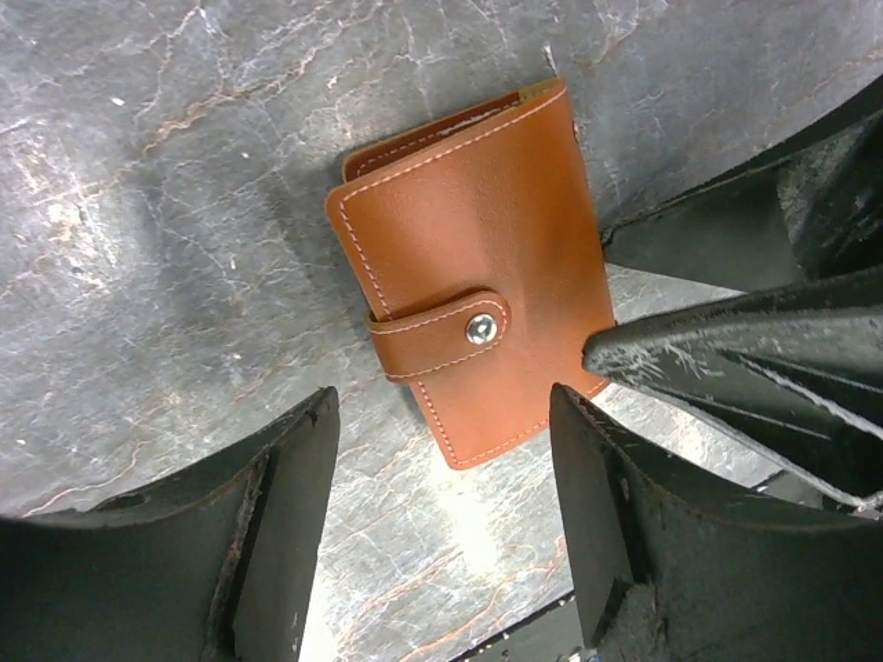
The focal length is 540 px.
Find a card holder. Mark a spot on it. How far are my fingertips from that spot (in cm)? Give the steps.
Where the fingertips would meet: pixel (442, 404), depth ~ 14.9 cm
Card holder: pixel (461, 217), depth ~ 14.6 cm
Forward = object depth - fingertip depth = 14.6 - 14.9 = -0.3 cm
Right of the fingertips ~ 0.5 cm
Down from the fingertips ~ -5.1 cm
Total distance = sqrt(forward**2 + right**2 + down**2) = sqrt((-0.3)**2 + 0.5**2 + (-5.1)**2) = 5.1 cm
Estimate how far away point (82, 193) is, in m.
0.127
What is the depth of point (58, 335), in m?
0.136
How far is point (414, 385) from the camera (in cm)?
16.1
